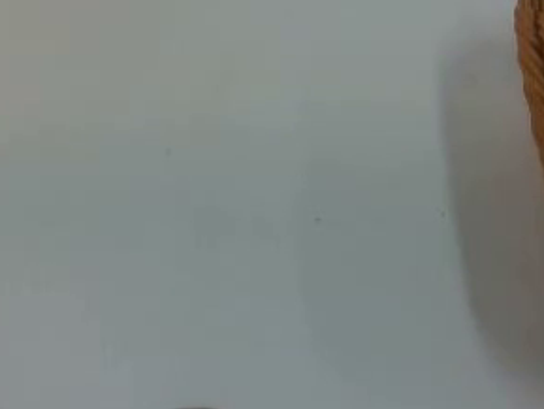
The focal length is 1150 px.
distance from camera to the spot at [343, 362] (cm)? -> Roughly 44.7cm
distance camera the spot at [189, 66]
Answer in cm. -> Roughly 54.7cm
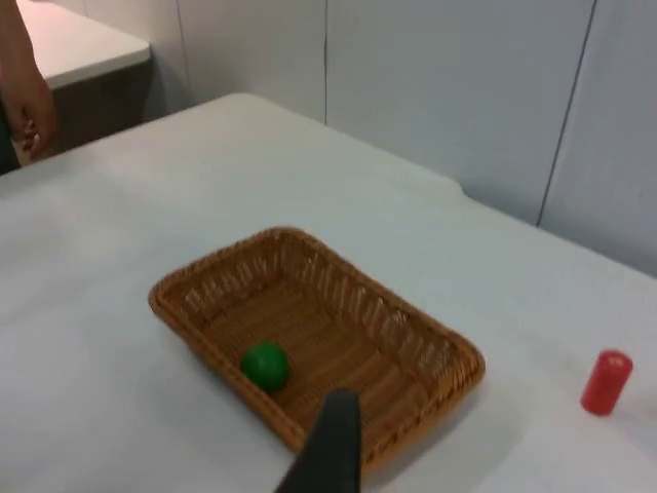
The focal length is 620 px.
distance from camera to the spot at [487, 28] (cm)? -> Roughly 78.9cm
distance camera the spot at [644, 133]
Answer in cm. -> Roughly 71.5cm
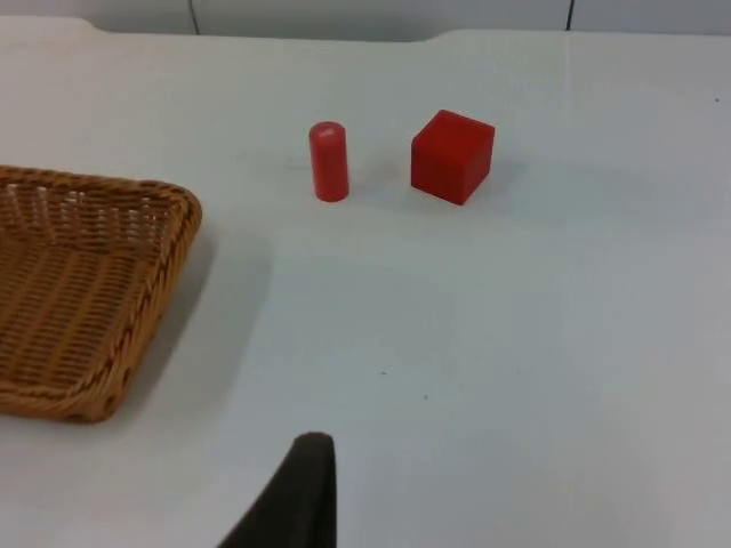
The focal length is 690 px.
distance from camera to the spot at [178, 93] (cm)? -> Roughly 68.7cm
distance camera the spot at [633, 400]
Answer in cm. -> Roughly 43.8cm
